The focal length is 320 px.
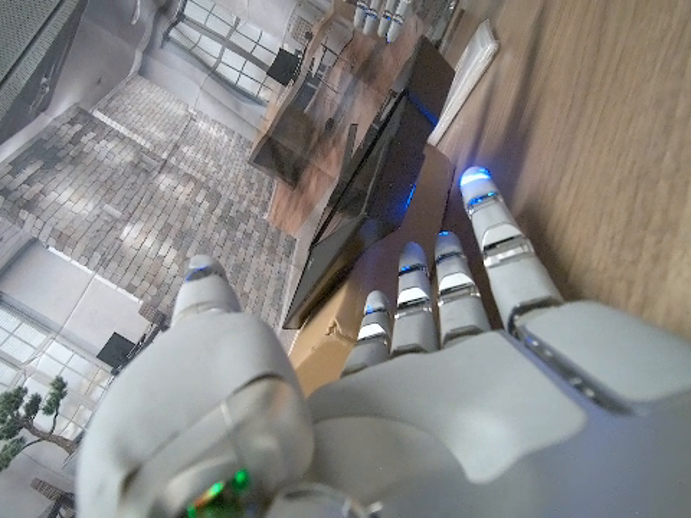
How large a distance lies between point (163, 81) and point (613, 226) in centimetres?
88.9

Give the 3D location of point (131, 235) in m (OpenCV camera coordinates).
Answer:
(-0.475, -0.048, 0.673)

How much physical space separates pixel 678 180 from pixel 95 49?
1.01 m

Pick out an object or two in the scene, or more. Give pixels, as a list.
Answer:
- router (379, 163)

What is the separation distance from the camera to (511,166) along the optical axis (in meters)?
0.22

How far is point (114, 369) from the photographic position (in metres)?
0.62

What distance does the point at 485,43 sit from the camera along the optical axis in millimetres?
404

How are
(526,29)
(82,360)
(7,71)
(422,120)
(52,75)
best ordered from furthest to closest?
1. (7,71)
2. (52,75)
3. (82,360)
4. (526,29)
5. (422,120)

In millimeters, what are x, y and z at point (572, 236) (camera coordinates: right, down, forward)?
(93, -8, 141)

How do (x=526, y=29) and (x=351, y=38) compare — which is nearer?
(x=526, y=29)

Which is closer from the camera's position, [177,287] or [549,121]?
[549,121]

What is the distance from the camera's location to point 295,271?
72.3cm

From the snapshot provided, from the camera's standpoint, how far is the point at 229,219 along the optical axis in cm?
71.4

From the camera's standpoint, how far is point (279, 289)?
71.1 centimetres

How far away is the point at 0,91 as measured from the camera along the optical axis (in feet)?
4.16

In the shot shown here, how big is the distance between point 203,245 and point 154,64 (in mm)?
416

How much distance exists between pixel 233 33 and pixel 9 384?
0.87 meters

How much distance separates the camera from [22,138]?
0.66m
